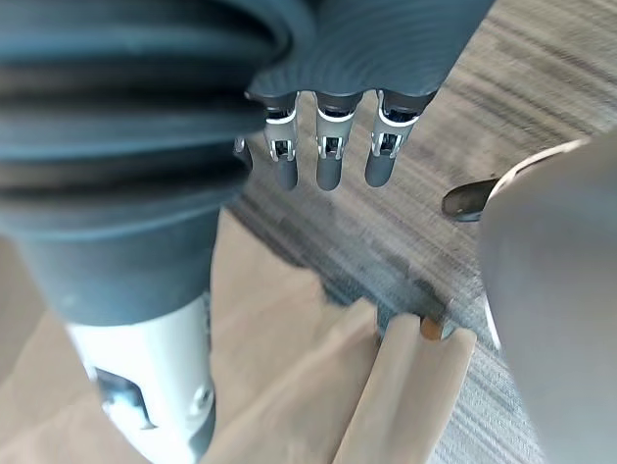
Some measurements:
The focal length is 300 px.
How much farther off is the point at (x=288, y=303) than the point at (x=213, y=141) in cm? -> approx. 34.8 centimeters
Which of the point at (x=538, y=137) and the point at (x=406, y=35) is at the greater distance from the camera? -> the point at (x=538, y=137)
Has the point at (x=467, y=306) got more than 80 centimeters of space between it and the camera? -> no
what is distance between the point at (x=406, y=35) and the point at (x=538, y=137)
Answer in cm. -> approx. 60.2 centimeters
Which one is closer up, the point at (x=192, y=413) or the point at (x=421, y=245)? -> the point at (x=192, y=413)
